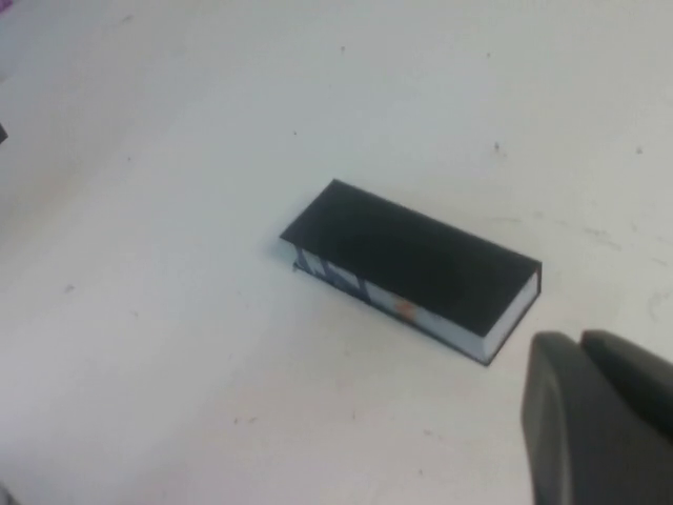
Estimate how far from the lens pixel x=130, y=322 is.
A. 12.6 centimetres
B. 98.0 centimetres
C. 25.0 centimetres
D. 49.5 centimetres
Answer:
D
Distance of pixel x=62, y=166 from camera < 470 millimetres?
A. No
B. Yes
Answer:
A
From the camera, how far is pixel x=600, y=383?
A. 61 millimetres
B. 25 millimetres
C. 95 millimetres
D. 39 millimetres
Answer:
C
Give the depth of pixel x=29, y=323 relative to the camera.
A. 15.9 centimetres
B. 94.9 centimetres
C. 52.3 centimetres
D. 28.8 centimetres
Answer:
C
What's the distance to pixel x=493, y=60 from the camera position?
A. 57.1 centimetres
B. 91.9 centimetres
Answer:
A
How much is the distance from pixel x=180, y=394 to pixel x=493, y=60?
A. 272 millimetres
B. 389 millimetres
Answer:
B
